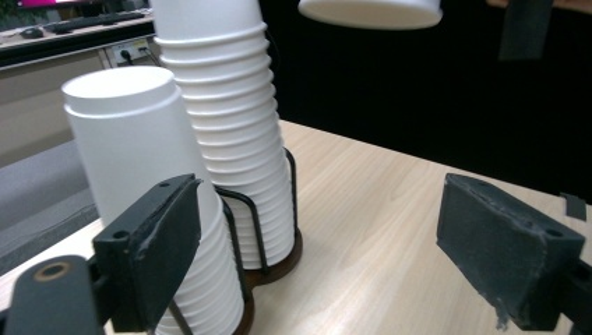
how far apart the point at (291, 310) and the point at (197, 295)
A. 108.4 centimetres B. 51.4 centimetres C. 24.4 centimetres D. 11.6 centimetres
D
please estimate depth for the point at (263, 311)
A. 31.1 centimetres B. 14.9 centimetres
A
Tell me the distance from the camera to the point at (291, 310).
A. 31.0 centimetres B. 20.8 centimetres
A
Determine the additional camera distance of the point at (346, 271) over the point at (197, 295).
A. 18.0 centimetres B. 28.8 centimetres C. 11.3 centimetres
C
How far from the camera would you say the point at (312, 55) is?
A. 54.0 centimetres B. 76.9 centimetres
B
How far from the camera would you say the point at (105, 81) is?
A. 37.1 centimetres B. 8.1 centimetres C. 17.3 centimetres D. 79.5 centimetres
C
